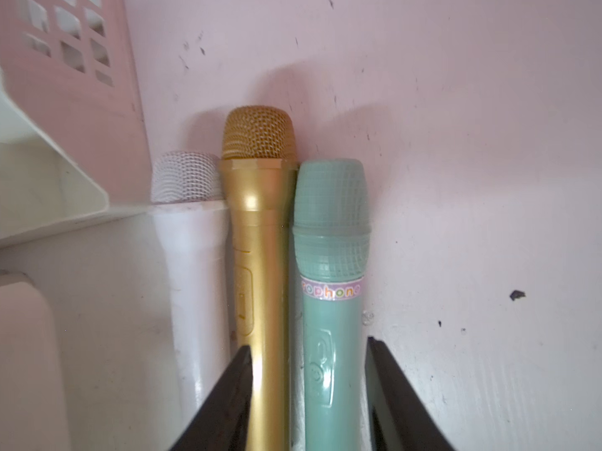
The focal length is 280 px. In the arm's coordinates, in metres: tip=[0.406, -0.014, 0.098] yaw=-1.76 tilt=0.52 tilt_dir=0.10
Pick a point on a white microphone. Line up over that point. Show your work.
White microphone: at (189, 210)
Where the gripper would land: (326, 309)
Offset right in the picture ≈ -0.075 m
Offset up in the picture ≈ 0.048 m
Picture right, in the arm's axes = (cos(yaw), sin(yaw)) = (cos(-1.76), sin(-1.76)) = (-0.188, -0.982)
Picture up, in the arm's axes = (-sin(yaw), cos(yaw)) = (0.982, -0.188)
Move = offset right * picture right + offset up * picture up = -0.075 * (-0.188, -0.982) + 0.048 * (0.982, -0.188) = (0.061, 0.065) m
New position = tip + move = (0.406, -0.014) + (0.061, 0.065) = (0.467, 0.051) m
Distance to move = sqrt(0.061^2 + 0.065^2) = 0.089 m
Lined up before the move (within 0.02 m)? 0.089 >= 0.02, so no
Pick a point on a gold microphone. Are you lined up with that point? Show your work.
Gold microphone: at (259, 165)
Where the gripper would land: (326, 309)
Offset right in the picture ≈ -0.035 m
Offset up in the picture ≈ 0.070 m
Picture right, in the arm's axes = (cos(yaw), sin(yaw)) = (cos(-1.76), sin(-1.76)) = (-0.188, -0.982)
Picture up, in the arm's axes = (-sin(yaw), cos(yaw)) = (0.982, -0.188)
Move = offset right * picture right + offset up * picture up = -0.035 * (-0.188, -0.982) + 0.070 * (0.982, -0.188) = (0.075, 0.021) m
New position = tip + move = (0.406, -0.014) + (0.075, 0.021) = (0.481, 0.007) m
Distance to move = sqrt(0.075^2 + 0.021^2) = 0.078 m
Lined up (within 0.02 m)? 0.078 >= 0.02, so no
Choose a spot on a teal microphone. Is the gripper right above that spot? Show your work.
Teal microphone: at (331, 202)
Where the gripper would land: (326, 309)
Offset right in the picture ≈ 0.003 m
Offset up in the picture ≈ 0.052 m
Picture right, in the arm's axes = (cos(yaw), sin(yaw)) = (cos(-1.76), sin(-1.76)) = (-0.188, -0.982)
Picture up, in the arm's axes = (-sin(yaw), cos(yaw)) = (0.982, -0.188)
Move = offset right * picture right + offset up * picture up = 0.003 * (-0.188, -0.982) + 0.052 * (0.982, -0.188) = (0.050, -0.013) m
New position = tip + move = (0.406, -0.014) + (0.050, -0.013) = (0.456, -0.027) m
Distance to move = sqrt(0.050^2 + (-0.013)^2) = 0.052 m
Lined up (within 0.02 m)? 0.052 >= 0.02, so no
